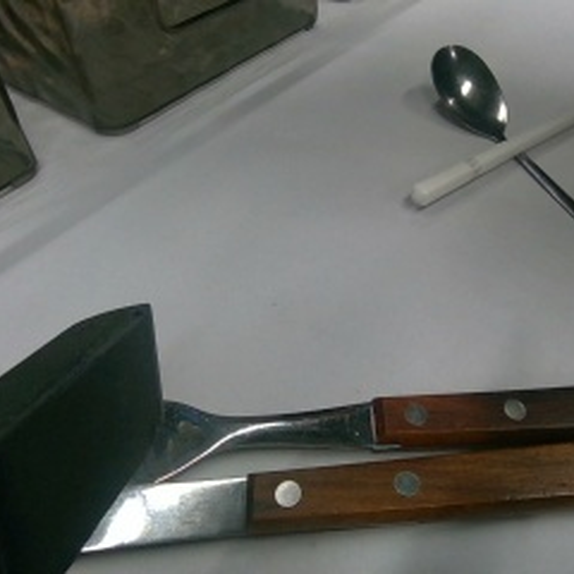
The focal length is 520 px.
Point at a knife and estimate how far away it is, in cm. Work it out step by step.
Location: (505, 481)
Edge pixels: (360, 465), (366, 524)
Apparent span = sqrt((366 - 360)^2 + (524 - 465)^2) = 59 px
Actual span ≈ 1.3 cm
Distance = focal length * actual span / apparent span = 520 * 1.3 / 59 = 11.5 cm
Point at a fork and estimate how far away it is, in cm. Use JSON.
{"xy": [505, 417], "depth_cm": 13.5}
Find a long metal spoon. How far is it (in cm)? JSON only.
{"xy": [469, 104], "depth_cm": 23.5}
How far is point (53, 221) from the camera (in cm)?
17.8
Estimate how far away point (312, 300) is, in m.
0.167
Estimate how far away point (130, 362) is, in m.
0.077
